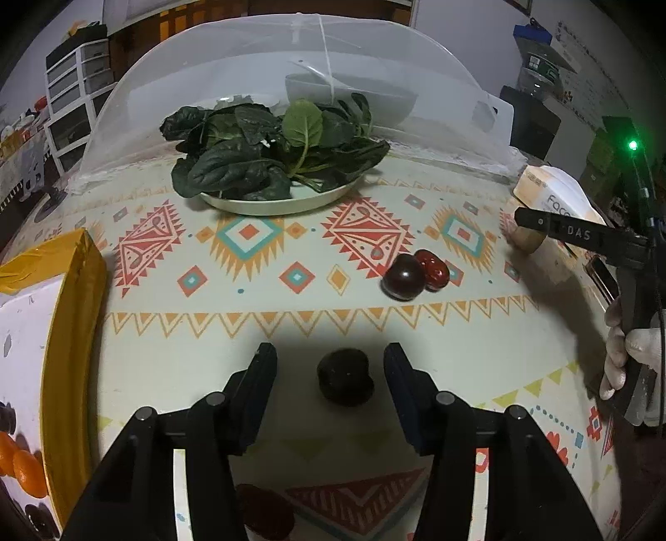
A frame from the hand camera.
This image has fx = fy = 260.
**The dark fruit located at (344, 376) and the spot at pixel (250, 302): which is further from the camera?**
the spot at pixel (250, 302)

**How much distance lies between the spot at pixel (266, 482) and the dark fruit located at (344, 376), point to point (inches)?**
about 2.6 inches

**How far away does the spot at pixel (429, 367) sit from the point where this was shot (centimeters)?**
about 13.2 centimeters

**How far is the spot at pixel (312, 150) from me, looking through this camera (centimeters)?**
about 18.5 centimeters

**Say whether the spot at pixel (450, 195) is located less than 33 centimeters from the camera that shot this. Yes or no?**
yes

